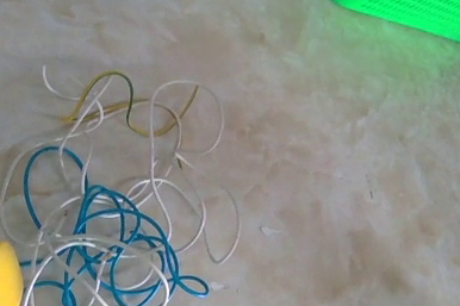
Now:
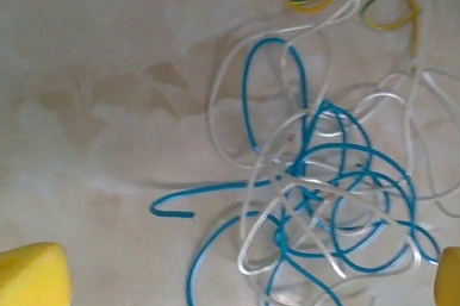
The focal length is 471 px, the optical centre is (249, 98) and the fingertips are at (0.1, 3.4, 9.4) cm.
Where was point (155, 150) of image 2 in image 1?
out of view
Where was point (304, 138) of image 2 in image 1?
[80, 216]
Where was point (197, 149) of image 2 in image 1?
out of view
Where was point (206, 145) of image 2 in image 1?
out of view
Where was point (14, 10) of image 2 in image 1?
out of view
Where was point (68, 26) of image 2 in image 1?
out of view
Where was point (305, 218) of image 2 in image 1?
[90, 281]
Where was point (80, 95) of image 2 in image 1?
out of view
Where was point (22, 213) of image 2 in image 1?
out of view
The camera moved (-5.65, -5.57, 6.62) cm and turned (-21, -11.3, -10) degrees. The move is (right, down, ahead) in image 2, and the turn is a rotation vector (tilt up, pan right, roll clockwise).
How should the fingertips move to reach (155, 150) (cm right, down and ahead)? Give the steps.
Match in image 1: out of view, so can't triangulate
Depth by eye ≈ 16.2 cm
Right of the camera = (x − centre x) × depth / focal length = (155 − 249) × 16.2 / 471 = -3.2 cm
Down from the camera = (y − centre y) × depth / focal length = (150 − 98) × 16.2 / 471 = 1.8 cm
Offset = (right, down, depth) − fingertips = (-3.2, 1.8, 16.2) − (0.1, 3.4, 9.4) = (-3.3, -1.6, 6.8) cm
Between the fingers? no
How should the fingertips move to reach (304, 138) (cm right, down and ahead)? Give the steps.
Match in image 1: (80, 216)
Lens distortion: small
Without the rotation = (80, 216) rotated by (21, 11.3, 10) degrees = (179, 18)
Parallax in x = 179 − 304 = -125 px
Pixels from centre = 179 − 249 = -70 px
Depth = (focal length × move right − pixels from centre × move ahead) / parallax = (471 × (-5.65) − (-70) × 6.62) / (-125) = (-2661.15 − (-463.4)) / (-125) = -2197.75 / (-125) = 17.6 cm
Right of the camera = (x − centre x) × depth / focal length = (304 − 249) × 17.6 / 471 = 2.1 cm
Down from the camera = (y − centre y) × depth / focal length = (138 − 98) × 17.6 / 471 = 1.5 cm
Offset = (right, down, depth) − fingertips = (2.1, 1.5, 17.6) − (0.1, 3.4, 9.4) = (2.0, -1.9, 8.2) cm
Between the fingers? no
